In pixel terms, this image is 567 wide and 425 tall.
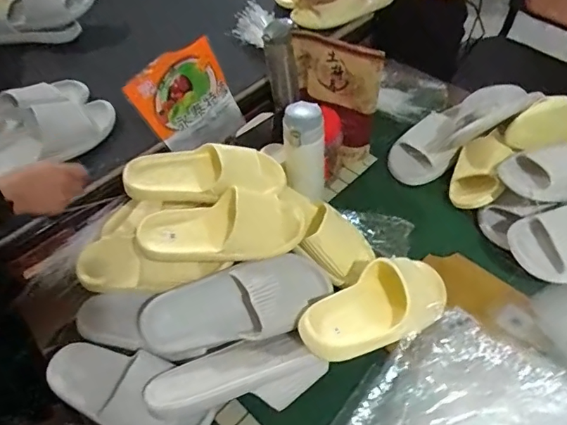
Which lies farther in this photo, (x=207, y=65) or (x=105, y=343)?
(x=207, y=65)

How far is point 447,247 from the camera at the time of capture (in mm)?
815

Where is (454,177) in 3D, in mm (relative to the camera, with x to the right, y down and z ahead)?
(299, -61, 841)

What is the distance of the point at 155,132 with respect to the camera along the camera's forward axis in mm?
840

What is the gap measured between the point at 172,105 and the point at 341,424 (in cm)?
56.7

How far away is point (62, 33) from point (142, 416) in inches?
35.00

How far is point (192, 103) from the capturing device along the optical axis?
33.10 inches

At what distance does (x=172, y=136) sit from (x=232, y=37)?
311mm

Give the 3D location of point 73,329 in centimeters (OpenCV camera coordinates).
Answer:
(-32.3, 18.0, 73.7)

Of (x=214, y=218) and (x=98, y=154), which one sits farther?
(x=98, y=154)

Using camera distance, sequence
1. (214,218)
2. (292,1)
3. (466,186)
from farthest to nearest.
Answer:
(292,1)
(466,186)
(214,218)

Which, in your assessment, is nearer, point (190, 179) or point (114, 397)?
point (114, 397)

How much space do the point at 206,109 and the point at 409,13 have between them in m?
0.54

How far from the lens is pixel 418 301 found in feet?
2.17

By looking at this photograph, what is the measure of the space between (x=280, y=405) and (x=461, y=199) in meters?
0.45

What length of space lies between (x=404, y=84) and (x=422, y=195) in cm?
27.4

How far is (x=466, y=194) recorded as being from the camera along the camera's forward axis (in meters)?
0.81

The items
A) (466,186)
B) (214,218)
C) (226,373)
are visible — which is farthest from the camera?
(466,186)

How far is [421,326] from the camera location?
64.9 cm

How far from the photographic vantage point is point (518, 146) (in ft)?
2.63

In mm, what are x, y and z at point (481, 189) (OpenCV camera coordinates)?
(326, -38, 789)

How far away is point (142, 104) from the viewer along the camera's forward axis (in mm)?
777

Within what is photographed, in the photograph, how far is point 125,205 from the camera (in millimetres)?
808
